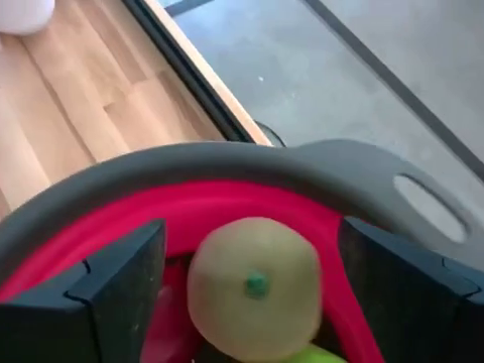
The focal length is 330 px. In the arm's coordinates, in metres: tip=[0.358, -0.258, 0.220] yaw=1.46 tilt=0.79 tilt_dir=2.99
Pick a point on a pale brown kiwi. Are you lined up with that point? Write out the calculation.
Pale brown kiwi: pixel (254, 287)
Where the gripper would land if lowered vertically: (260, 235)
Offset right in the picture ≈ -0.002 m
Offset up in the picture ≈ -0.017 m
Picture right, in the arm's axes = (cos(yaw), sin(yaw)) = (cos(1.46), sin(1.46)) = (0.111, 0.994)
Picture up, in the arm's axes = (-sin(yaw), cos(yaw)) = (-0.994, 0.111)
Move = offset right × picture right + offset up × picture up = -0.002 × (0.111, 0.994) + (-0.017) × (-0.994, 0.111) = (0.017, -0.004) m
Goal = tip + move = (0.358, -0.258) + (0.017, -0.004) = (0.375, -0.262) m
Length of the move = √(0.017² + (-0.004)²) = 0.017 m
Lined up (within 0.02 m)? 0.017 < 0.02, so yes
